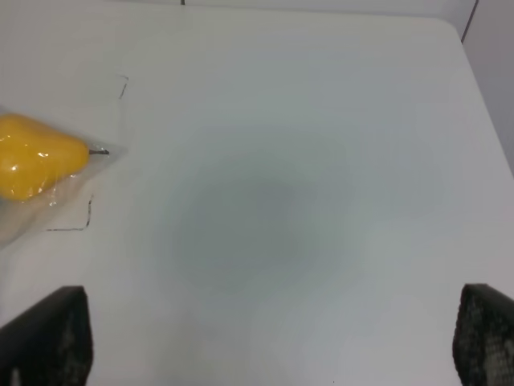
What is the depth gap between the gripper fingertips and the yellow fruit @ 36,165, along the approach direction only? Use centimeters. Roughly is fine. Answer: approximately 29 centimeters
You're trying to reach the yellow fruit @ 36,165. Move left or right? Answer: left
